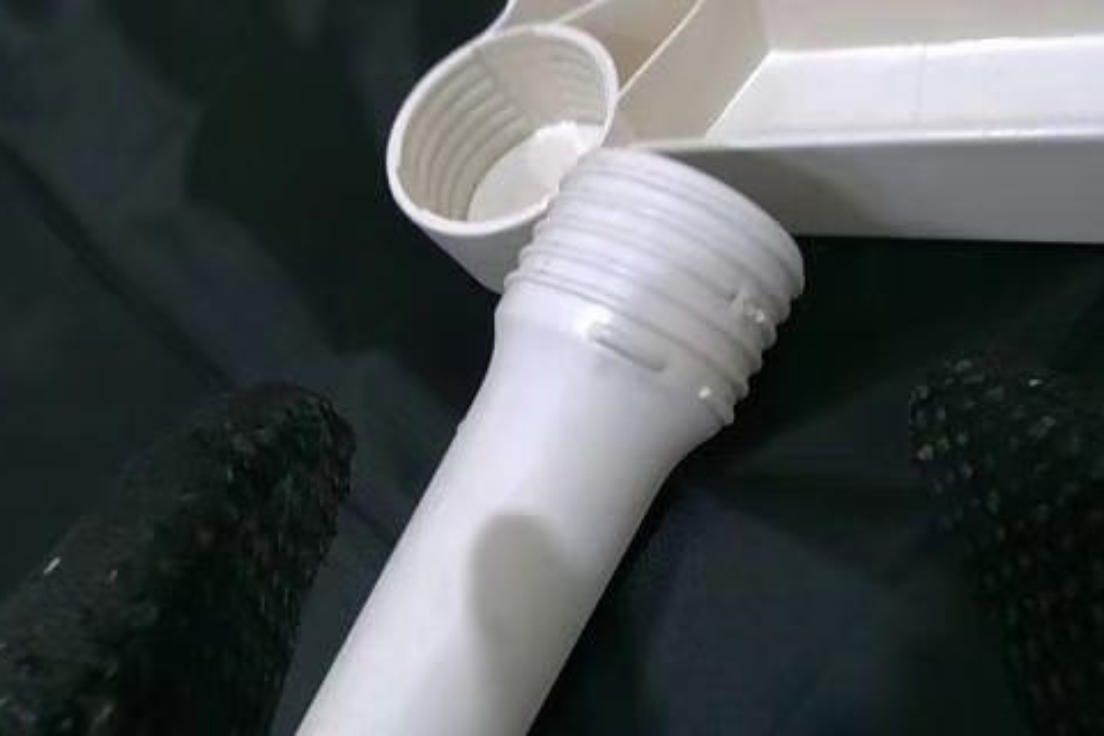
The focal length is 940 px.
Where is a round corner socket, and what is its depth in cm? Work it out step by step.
Pixel: (509, 111)
Opposite edges: (426, 233), (570, 27)
Apparent size = √((570 - 426)² + (233 - 27)²) = 251 px
True size ≈ 6.5 cm
Depth = focal length × true size / apparent size = 940 × 6.5 / 251 = 24.3 cm
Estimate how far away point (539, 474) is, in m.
0.179
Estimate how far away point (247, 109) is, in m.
0.324
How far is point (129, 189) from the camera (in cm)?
33.4
